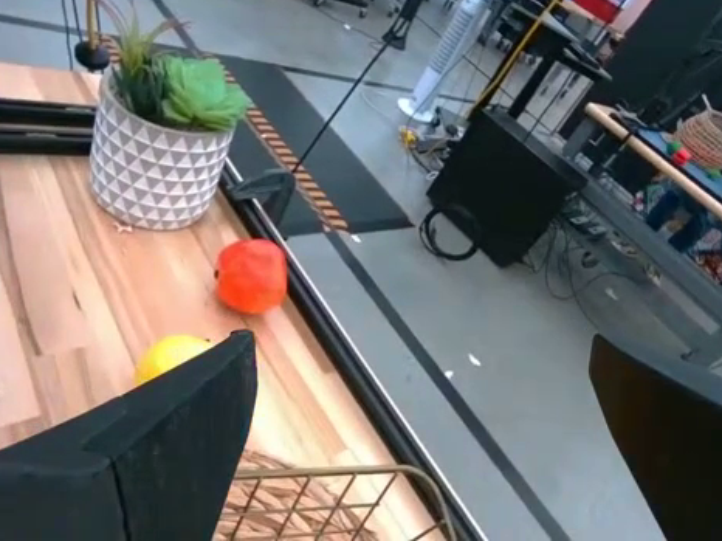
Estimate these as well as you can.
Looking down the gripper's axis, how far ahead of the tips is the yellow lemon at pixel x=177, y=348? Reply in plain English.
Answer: The gripper's remaining advance to be level with the yellow lemon at pixel x=177, y=348 is 237 mm.
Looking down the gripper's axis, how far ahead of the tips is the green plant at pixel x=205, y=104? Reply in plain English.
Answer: The gripper's remaining advance to be level with the green plant at pixel x=205, y=104 is 408 mm.
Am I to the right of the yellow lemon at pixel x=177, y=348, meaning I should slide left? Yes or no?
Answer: Yes.
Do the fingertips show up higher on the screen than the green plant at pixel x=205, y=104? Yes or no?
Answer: No.
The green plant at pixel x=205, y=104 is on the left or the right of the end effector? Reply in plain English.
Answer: With respect to the fingers, the green plant at pixel x=205, y=104 is located on the left.
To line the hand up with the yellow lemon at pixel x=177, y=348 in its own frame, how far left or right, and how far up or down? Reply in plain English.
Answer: In the gripper's own frame, pointing the fingers straight at the yellow lemon at pixel x=177, y=348 calls for a shift of 168 mm left and 137 mm down.
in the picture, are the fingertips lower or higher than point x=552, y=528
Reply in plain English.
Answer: The fingertips are higher in the picture.
